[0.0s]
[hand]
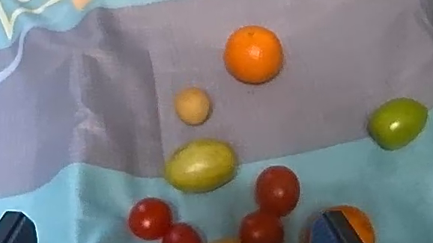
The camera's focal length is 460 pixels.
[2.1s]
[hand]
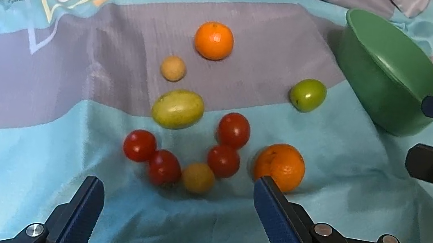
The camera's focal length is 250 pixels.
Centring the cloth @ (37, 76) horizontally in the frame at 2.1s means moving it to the right.
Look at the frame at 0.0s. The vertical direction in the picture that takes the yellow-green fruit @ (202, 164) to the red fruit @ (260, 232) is down.
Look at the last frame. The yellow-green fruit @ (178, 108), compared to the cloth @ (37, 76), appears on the right side in the image.
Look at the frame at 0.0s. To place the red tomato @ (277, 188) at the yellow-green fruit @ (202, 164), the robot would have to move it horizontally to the left in the image.
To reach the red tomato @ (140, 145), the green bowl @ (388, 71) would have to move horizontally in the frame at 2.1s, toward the left.
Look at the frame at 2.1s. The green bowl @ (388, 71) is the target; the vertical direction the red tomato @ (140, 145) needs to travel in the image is up.
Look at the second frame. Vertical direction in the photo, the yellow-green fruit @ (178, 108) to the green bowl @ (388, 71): up.
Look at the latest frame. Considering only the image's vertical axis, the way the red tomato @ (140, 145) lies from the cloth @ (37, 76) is down.
